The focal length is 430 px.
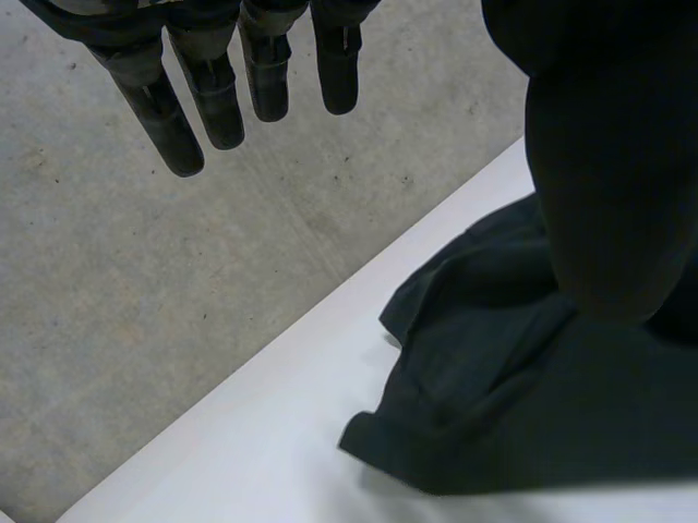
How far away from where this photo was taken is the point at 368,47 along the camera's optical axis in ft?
2.441

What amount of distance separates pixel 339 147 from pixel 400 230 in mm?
183

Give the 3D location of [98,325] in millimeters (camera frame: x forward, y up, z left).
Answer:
(609, -86, 360)

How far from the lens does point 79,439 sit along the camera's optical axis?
606mm

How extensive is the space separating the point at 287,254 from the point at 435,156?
0.338m

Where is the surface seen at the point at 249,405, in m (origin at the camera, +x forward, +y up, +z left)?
(0.539, -0.178, 0.127)

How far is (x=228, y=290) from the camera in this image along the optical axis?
674 millimetres

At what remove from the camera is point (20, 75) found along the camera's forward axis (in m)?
0.563

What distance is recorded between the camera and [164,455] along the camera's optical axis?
1.828 feet

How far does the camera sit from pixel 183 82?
0.635 meters

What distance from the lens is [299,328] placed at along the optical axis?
675 mm

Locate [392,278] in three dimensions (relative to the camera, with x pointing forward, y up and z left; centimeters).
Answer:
(62.4, -1.9, -6.1)

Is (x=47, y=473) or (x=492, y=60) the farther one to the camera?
(x=492, y=60)

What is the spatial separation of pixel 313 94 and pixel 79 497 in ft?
2.318

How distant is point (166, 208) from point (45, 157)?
0.165 meters

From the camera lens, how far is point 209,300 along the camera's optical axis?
0.664 meters

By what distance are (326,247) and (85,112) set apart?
40.2cm

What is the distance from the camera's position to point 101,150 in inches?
23.66

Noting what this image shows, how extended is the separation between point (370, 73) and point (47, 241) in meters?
0.568

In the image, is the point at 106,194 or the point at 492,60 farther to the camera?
the point at 492,60
